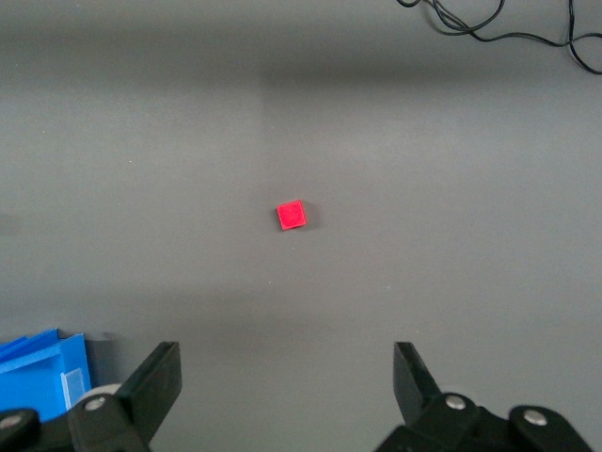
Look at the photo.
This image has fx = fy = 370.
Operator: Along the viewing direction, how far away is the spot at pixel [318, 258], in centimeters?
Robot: Around 59.0 cm
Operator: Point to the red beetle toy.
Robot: Can't see any red beetle toy
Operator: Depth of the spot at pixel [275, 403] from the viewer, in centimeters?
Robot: Around 60.9 cm
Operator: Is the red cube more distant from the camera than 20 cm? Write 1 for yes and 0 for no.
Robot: 1
